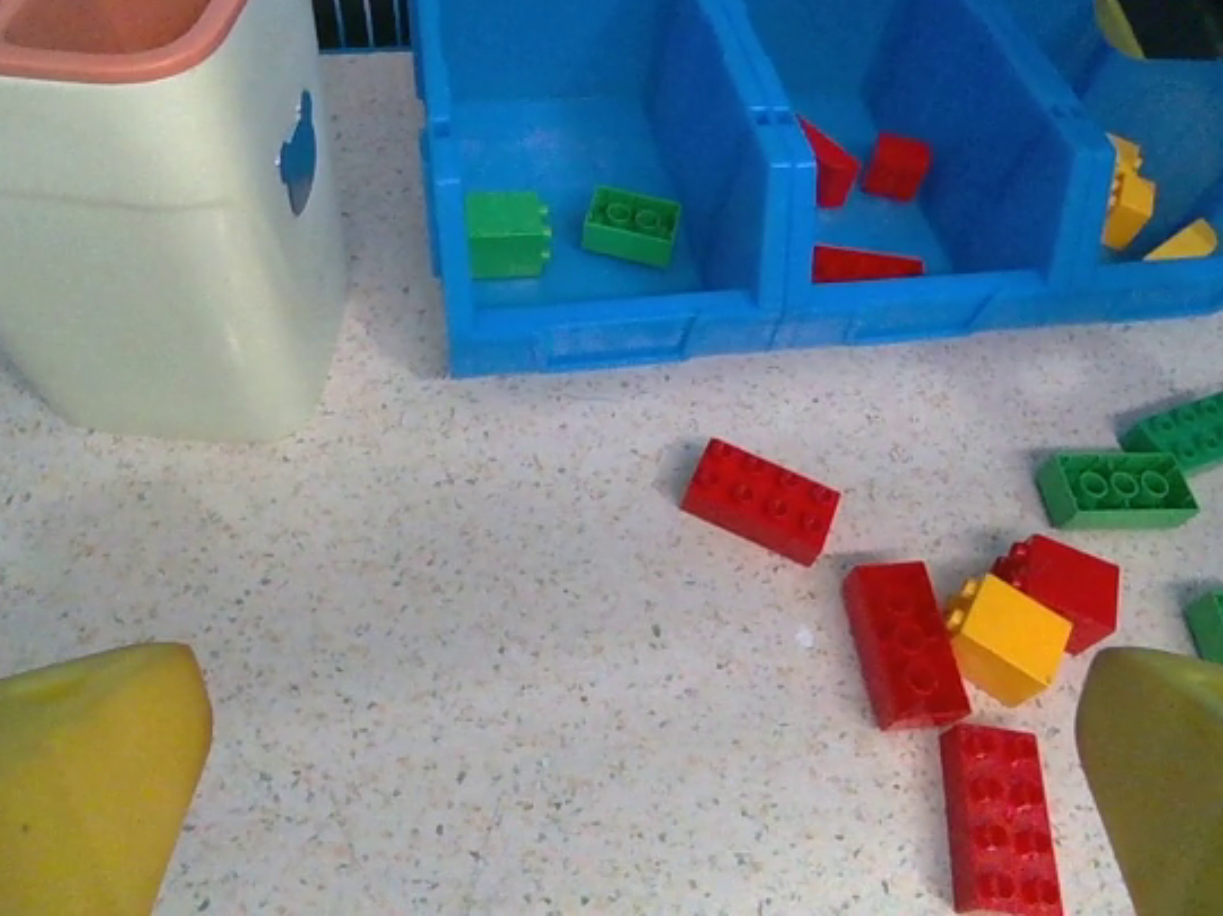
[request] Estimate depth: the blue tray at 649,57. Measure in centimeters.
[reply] 52.9 cm.
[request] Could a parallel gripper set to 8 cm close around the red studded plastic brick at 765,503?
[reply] yes
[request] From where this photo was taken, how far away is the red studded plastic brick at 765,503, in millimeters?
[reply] Estimated at 386 mm.
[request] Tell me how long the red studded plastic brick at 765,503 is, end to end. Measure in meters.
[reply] Best guess, 0.062 m.
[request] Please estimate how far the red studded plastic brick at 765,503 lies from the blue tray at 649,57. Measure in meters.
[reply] Approximately 0.289 m.
